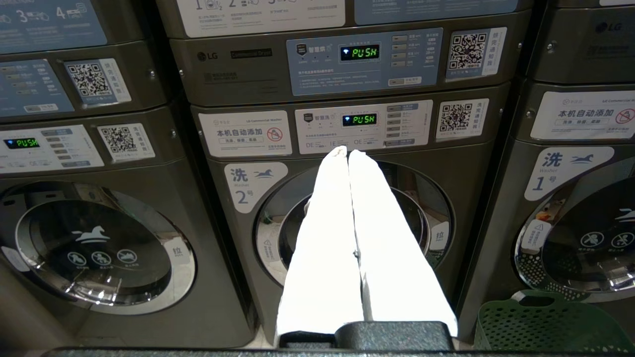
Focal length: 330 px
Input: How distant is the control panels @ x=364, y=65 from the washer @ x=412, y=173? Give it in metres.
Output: ~0.289 metres.
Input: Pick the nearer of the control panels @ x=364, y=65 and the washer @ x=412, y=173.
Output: The control panels.
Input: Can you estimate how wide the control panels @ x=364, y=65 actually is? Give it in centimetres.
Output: ~10.3 centimetres.
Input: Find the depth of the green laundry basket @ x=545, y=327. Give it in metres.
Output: ~1.049 metres.
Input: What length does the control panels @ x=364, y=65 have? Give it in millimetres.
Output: ~282 millimetres.
